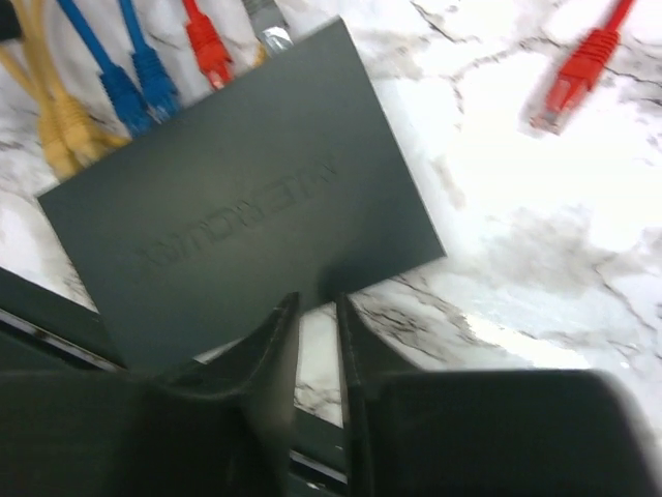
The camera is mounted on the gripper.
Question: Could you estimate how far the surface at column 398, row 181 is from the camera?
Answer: ~156 mm

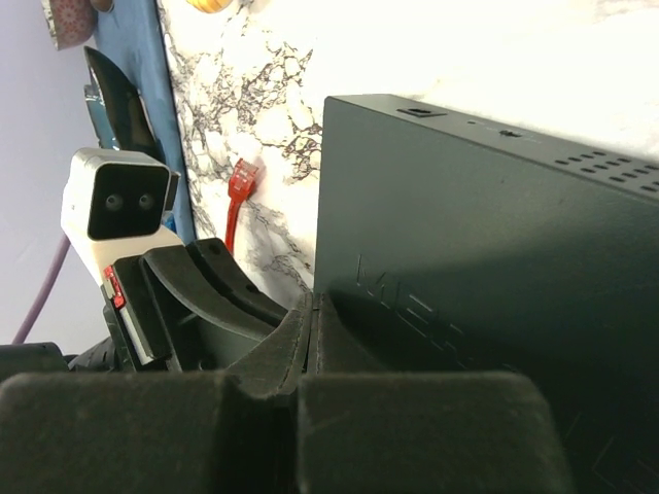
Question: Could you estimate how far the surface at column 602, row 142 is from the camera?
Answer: ~87 mm

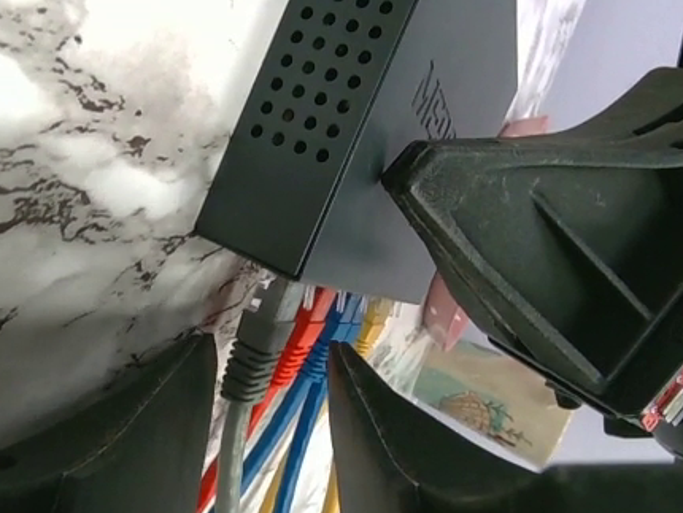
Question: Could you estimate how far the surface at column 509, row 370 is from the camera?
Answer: ~595 mm

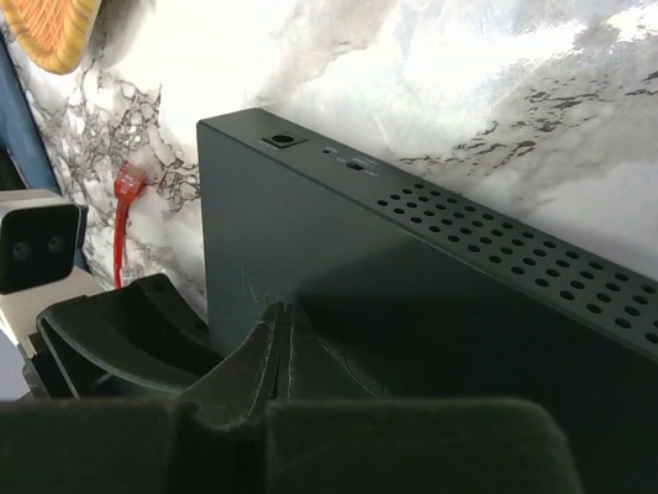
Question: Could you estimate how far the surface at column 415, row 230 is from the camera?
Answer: ~107 mm

